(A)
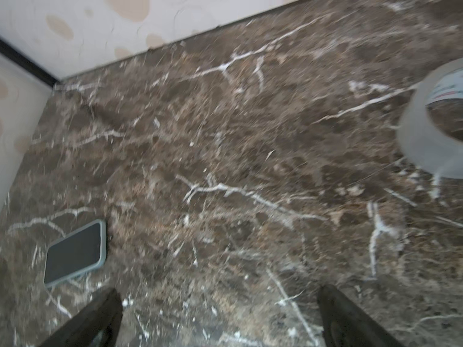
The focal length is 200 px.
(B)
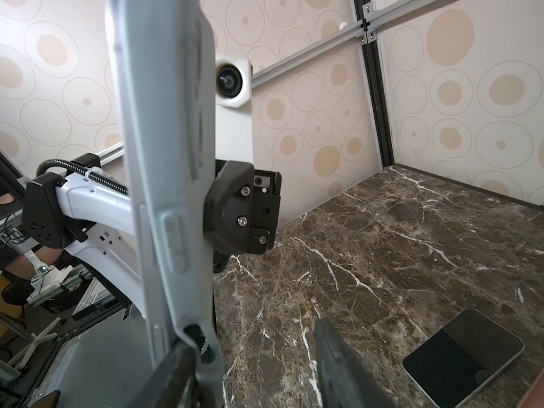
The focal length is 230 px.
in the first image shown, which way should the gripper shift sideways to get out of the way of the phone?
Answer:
right
